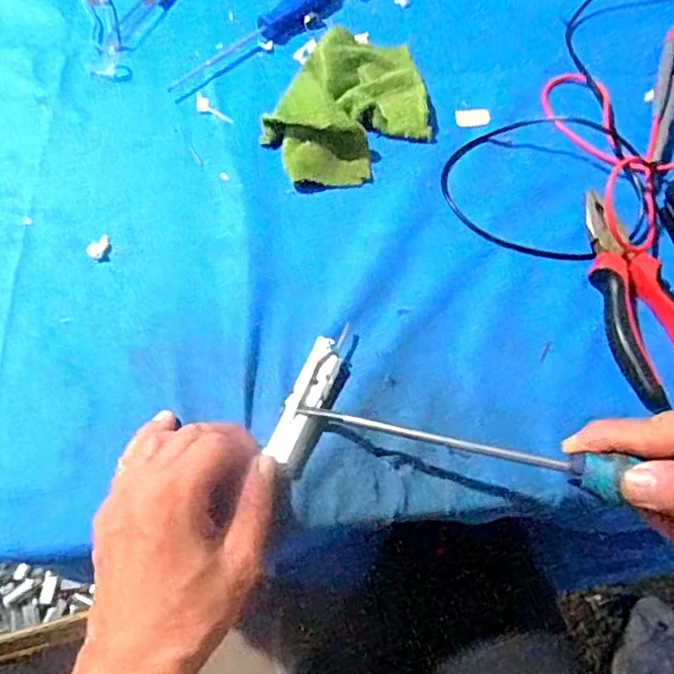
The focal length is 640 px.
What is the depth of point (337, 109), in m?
0.458
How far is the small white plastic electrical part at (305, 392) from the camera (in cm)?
36.7
